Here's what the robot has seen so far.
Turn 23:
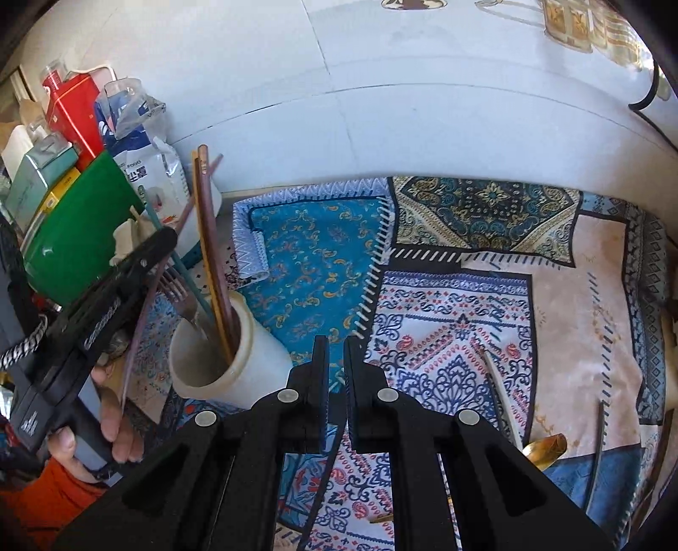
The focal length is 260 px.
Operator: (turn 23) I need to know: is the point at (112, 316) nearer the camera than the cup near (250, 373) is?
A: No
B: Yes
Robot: B
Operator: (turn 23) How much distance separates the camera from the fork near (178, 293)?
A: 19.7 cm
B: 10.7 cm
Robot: A
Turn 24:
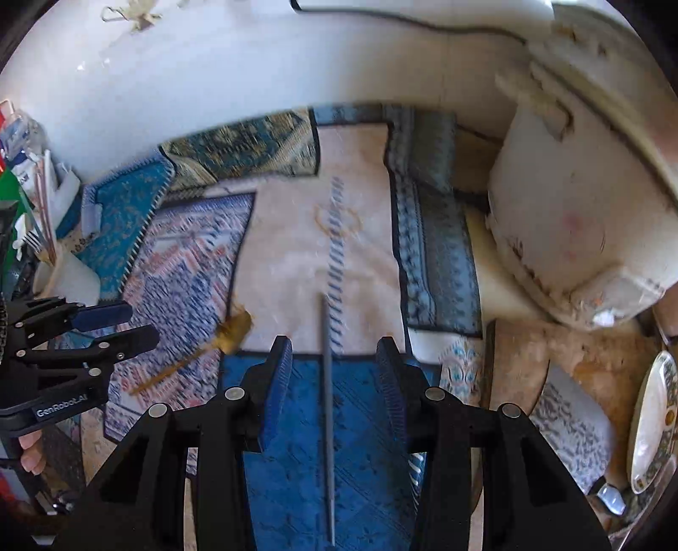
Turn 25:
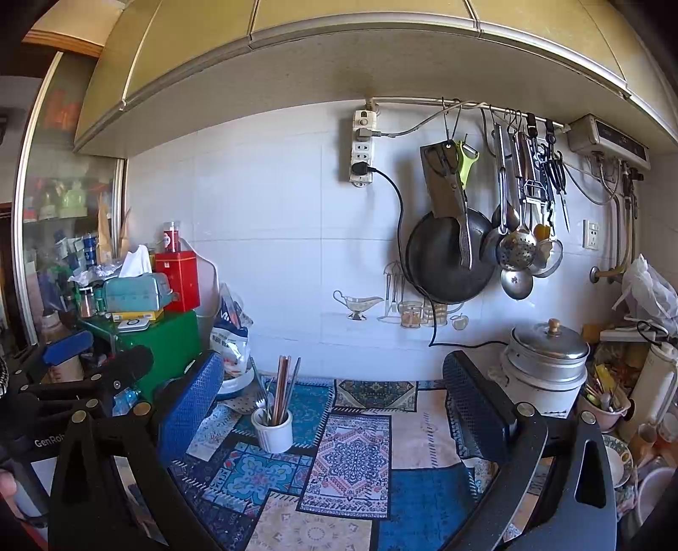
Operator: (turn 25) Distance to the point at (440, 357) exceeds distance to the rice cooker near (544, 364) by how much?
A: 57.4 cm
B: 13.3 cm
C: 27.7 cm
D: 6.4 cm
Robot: C
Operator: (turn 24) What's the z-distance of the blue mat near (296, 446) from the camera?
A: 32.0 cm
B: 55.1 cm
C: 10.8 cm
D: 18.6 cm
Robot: D
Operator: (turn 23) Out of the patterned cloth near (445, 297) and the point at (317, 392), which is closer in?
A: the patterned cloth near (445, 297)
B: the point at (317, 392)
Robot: B
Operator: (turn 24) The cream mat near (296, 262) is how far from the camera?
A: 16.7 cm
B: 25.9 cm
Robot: B
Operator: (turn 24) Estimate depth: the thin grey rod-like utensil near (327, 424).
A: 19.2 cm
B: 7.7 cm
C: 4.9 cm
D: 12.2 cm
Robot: A
